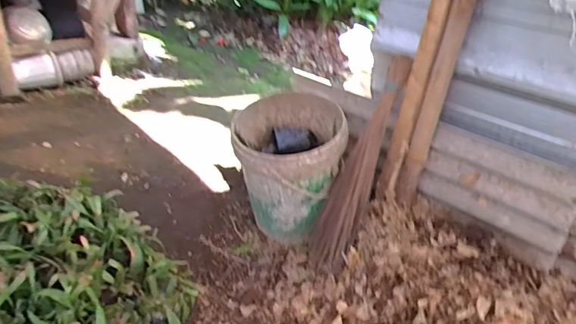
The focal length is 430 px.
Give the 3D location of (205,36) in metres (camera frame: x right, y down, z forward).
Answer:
(-0.503, -0.767, 2.632)

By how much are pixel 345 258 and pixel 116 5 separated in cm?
141.6

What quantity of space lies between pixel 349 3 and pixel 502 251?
80.23 inches

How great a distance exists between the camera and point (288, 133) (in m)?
1.191

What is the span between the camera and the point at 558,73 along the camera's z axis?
88.9 cm

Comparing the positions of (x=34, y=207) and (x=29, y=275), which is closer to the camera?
(x=29, y=275)

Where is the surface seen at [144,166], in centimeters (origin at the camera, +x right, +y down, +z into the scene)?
(-47.4, 1.6, 142.0)

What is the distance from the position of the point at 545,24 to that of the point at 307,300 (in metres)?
0.798

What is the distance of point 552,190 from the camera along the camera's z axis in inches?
37.51

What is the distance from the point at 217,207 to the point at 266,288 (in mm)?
399

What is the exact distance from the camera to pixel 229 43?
8.498 ft

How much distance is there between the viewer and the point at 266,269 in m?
1.161

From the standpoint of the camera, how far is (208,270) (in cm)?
114.3

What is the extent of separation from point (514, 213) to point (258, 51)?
1.776 m

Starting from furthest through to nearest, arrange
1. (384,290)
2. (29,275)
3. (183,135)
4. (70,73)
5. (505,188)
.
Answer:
1. (183,135)
2. (70,73)
3. (505,188)
4. (384,290)
5. (29,275)

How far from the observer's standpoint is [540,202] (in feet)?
3.232

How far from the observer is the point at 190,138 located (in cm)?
178.1

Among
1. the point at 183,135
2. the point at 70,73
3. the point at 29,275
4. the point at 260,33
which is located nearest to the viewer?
the point at 29,275

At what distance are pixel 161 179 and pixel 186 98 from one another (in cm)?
54.9

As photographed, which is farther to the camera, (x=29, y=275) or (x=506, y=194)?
(x=506, y=194)

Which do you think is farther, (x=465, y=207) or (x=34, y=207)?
(x=465, y=207)

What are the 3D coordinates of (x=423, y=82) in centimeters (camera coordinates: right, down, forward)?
(32.0, -18.7, 101.8)

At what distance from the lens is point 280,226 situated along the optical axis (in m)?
1.182
